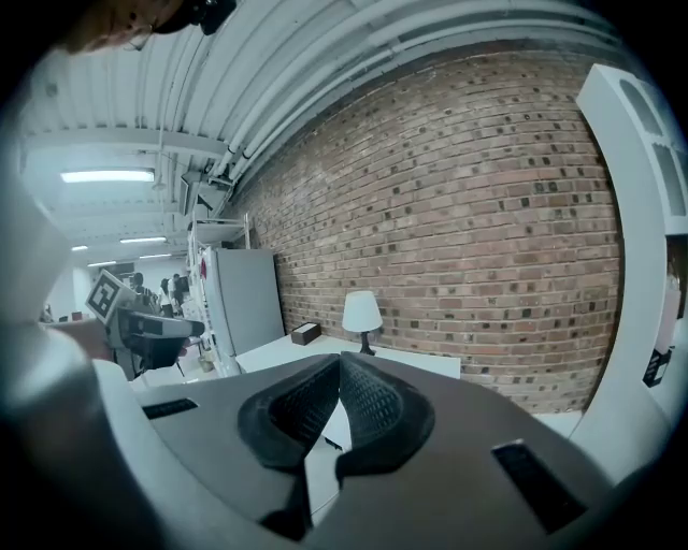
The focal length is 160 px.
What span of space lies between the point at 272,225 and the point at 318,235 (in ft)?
2.235

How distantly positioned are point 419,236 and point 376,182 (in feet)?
1.284

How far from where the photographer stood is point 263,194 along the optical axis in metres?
1.587

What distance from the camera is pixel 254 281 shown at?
1248 millimetres

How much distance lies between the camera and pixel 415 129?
65.3 centimetres

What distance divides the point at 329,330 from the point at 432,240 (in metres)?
0.913

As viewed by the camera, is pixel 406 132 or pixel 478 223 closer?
pixel 478 223

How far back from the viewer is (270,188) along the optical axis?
1499mm

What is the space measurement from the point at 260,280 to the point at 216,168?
5.097ft

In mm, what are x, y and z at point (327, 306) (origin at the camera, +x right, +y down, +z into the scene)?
(-114, 257, 1155)

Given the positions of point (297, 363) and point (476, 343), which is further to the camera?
point (476, 343)

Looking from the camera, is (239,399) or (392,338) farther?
(392,338)

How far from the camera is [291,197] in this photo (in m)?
1.290

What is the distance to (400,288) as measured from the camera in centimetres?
81.9

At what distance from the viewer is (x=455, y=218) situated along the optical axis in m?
0.625

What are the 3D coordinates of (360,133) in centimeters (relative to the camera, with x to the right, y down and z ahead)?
(11.1, -87.1, 84.3)

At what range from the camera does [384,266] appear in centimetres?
86.5

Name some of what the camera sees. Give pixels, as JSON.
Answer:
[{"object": "strip light", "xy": [108, 175]}, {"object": "ceiling", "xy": [268, 63]}]
